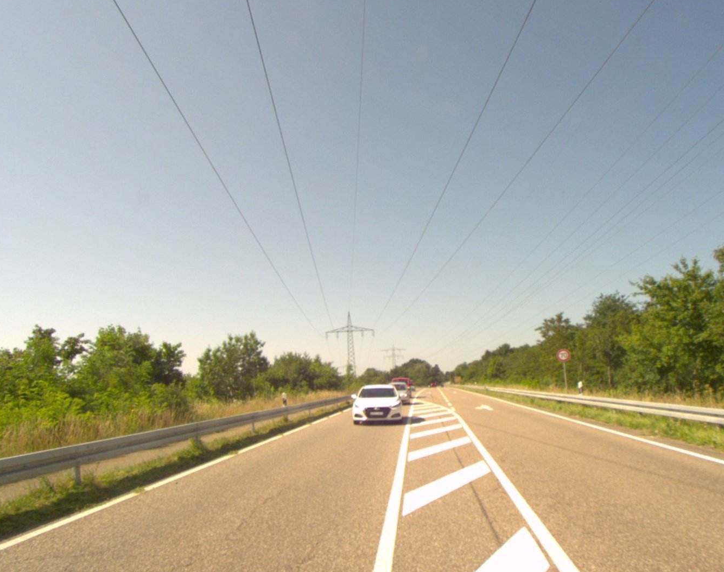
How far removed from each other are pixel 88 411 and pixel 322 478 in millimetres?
11085

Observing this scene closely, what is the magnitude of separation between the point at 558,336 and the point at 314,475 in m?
54.0

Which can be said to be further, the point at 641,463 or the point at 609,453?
the point at 609,453

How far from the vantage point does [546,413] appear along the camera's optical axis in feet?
66.8

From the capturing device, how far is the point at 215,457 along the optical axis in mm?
10667

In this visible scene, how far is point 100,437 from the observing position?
12416mm

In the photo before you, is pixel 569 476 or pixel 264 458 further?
pixel 264 458

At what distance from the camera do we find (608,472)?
303 inches

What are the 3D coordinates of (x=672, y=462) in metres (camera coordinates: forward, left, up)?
(8.37, -5.69, -3.18)

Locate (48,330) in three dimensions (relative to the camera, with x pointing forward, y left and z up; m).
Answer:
(23.55, 14.51, -2.19)

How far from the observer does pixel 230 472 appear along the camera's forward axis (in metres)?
9.06

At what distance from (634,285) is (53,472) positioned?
22138mm

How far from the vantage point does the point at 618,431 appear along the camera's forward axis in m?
13.3

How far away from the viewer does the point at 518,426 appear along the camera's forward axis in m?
15.9

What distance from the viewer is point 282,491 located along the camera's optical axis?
7329 millimetres

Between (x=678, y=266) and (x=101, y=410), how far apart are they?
22.8 meters

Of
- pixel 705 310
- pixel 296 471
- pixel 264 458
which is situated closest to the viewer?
pixel 296 471

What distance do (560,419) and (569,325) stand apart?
134 ft

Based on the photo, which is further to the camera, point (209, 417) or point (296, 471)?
point (209, 417)

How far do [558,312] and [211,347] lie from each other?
3721 cm

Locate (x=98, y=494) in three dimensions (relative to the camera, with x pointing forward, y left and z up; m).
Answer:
(7.18, 4.00, -3.16)

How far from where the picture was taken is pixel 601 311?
55.3 metres

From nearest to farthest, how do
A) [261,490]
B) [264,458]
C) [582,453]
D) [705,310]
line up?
[261,490] < [582,453] < [264,458] < [705,310]
